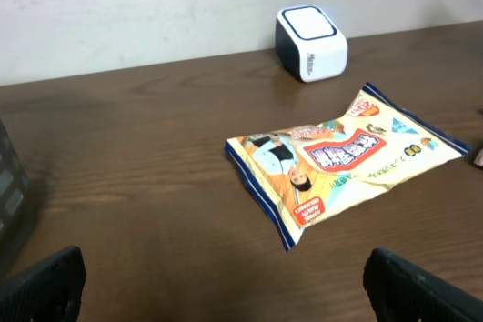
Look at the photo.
What's the along-axis gap between the gripper tips and the yellow snack bag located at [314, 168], in centimetres? Round it. Tell me briefly.
Answer: Roughly 18 cm.
Work out how far left or right the yellow snack bag is from the claw. Measure in centimetres. Round it. Tell me briefly.
Answer: I'd say 9 cm right.
